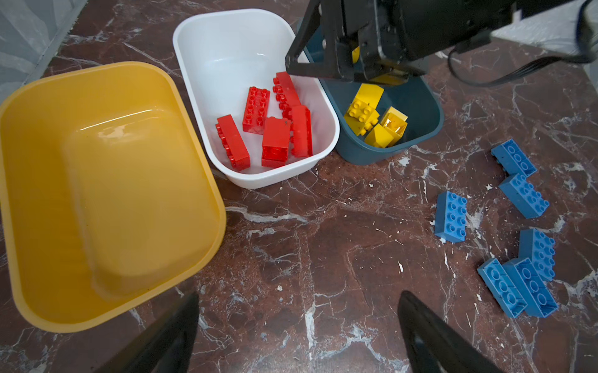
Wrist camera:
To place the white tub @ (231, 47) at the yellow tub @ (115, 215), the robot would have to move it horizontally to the left in the image.
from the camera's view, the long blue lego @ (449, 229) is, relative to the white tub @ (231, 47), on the right.
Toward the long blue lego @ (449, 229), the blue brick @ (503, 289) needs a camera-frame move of 7.5 centimeters to the left, 7.8 centimeters up and 0.1 centimeters forward.
